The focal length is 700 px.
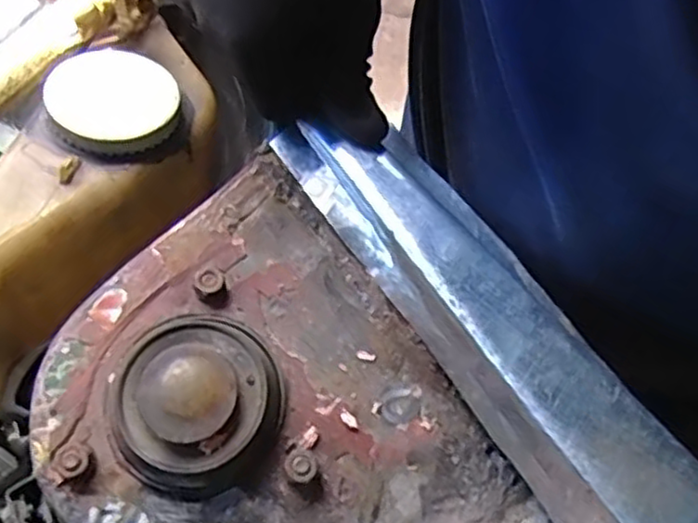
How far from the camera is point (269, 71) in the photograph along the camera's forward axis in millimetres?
341

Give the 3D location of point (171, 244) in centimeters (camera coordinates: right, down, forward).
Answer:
(-8.9, -0.9, 35.2)

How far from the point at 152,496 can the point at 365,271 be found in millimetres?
144

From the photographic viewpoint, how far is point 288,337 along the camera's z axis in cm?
33.7

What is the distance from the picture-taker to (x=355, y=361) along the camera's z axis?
1.108ft

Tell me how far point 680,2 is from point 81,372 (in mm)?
283

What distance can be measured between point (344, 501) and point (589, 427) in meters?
0.110

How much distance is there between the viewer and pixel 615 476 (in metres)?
0.279

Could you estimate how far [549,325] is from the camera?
0.313m

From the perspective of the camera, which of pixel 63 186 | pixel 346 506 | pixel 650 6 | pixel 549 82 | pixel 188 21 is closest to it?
pixel 650 6

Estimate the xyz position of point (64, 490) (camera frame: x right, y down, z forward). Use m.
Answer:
(-0.121, 0.097, 0.300)

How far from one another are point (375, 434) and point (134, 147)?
19.8cm

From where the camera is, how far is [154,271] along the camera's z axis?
343mm

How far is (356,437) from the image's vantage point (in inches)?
12.64

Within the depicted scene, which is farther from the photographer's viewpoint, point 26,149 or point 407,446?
point 26,149

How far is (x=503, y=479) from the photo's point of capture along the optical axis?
1.083ft

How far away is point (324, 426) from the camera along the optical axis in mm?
321

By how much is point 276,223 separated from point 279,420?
0.102 m

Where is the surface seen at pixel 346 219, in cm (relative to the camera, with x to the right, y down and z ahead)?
(-0.1, -2.2, 36.2)

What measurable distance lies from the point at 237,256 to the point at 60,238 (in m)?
0.089

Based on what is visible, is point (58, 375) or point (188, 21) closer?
point (58, 375)

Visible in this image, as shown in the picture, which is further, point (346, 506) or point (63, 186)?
point (63, 186)

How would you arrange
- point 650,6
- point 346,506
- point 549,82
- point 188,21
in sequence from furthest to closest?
point 188,21, point 346,506, point 549,82, point 650,6
